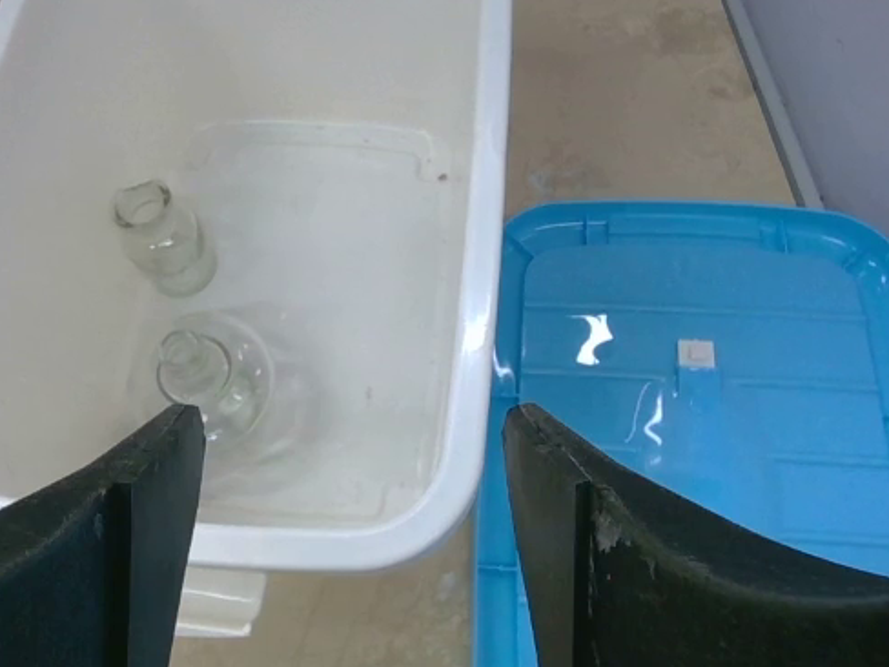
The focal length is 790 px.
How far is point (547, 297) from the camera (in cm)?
46.5
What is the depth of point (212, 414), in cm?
45.1
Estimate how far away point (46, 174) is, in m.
0.380
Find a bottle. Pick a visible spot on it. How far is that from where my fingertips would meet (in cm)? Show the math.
Where the fingertips would meet: at (352, 419), depth ≈ 15.0 cm
Bottle: at (166, 246), depth ≈ 44.2 cm
Forward = object depth - fingertip depth = 44.2 - 15.0 = 29.2 cm
Right of the fingertips ≈ -10.7 cm
Down from the fingertips ≈ -6.5 cm
Total distance = √(forward² + right² + down²) = √(29.2² + (-10.7)² + (-6.5)²) = 31.8 cm
